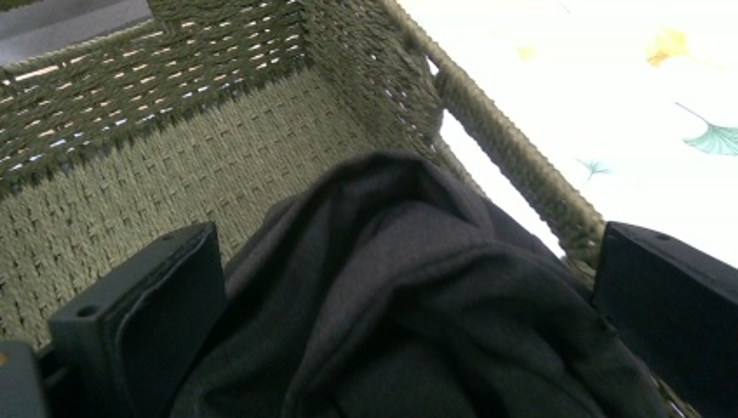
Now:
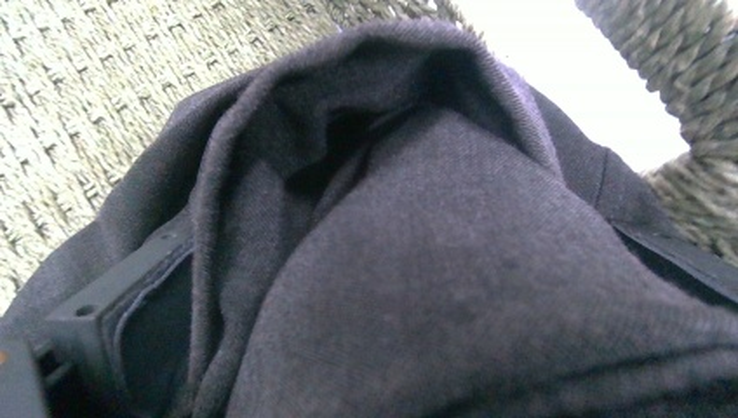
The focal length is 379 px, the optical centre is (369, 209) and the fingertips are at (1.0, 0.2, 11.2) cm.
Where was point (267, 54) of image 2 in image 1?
[322, 167]
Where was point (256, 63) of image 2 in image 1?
[315, 174]
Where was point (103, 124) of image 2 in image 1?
[212, 215]
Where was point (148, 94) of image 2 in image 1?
[243, 195]
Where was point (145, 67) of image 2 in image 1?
[241, 176]
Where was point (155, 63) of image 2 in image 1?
[248, 174]
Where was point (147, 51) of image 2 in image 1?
[243, 165]
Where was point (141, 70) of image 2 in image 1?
[239, 179]
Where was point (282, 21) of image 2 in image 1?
[334, 145]
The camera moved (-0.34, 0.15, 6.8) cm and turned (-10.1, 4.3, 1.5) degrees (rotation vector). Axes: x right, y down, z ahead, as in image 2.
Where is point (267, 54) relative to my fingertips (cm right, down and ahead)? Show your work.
Match in image 1: (322, 167)
Lens distortion: small
With the camera's turn undone = (322, 167) rotated by (10.1, -4.3, -1.5) degrees = (288, 98)
Shift in y = 98 - 54 = 44 px
Pixels from centre = 98 - 209 = -111 px
Depth = (focal length × move down - pixels from centre × move ahead) / shift = (379 × 0.15 - (-111) × 6.8) / 44 = (56.85 - (-754.8)) / 44 = 811.65 / 44 = 18.4 cm
Right of the camera = (x - centre x) × depth / focal length = (267 - 369) × 18.4 / 379 = -5.0 cm
Down from the camera = (y - centre y) × depth / focal length = (54 - 209) × 18.4 / 379 = -7.5 cm
From the fingertips = (right, down, depth) - fingertips = (-5.0, -7.5, 18.4) - (1.0, 0.2, 11.2) = (-6.0, -7.7, 7.2) cm
Between the fingers? no
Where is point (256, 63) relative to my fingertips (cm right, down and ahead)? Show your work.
Match in image 1: (315, 174)
Lens distortion: small
With the camera's turn undone = (315, 174) rotated by (10.1, -4.3, -1.5) degrees = (281, 106)
Shift in y = 106 - 63 = 43 px
Pixels from centre = 106 - 209 = -103 px
Depth = (focal length × move down - pixels from centre × move ahead) / shift = (379 × 0.15 - (-103) × 6.8) / 43 = (56.85 - (-700.4)) / 43 = 757.25 / 43 = 17.6 cm
Right of the camera = (x - centre x) × depth / focal length = (256 - 369) × 17.6 / 379 = -5.2 cm
Down from the camera = (y - centre y) × depth / focal length = (63 - 209) × 17.6 / 379 = -6.8 cm
From the fingertips = (right, down, depth) - fingertips = (-5.2, -6.8, 17.6) - (1.0, 0.2, 11.2) = (-6.2, -7.0, 6.4) cm
Between the fingers? no
